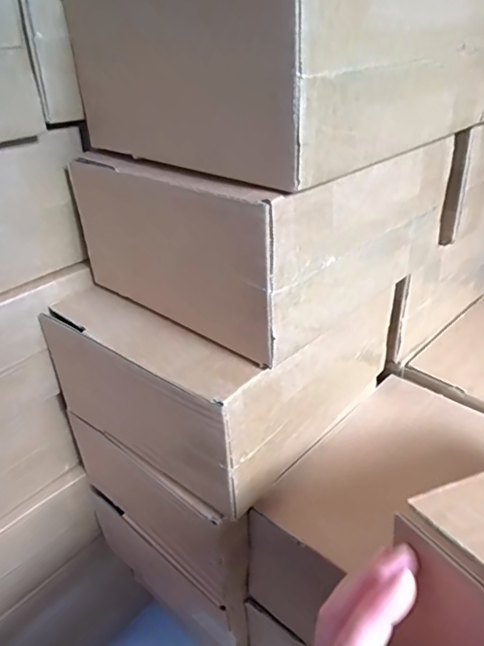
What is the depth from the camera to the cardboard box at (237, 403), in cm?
50.9
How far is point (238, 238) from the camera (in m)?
0.391
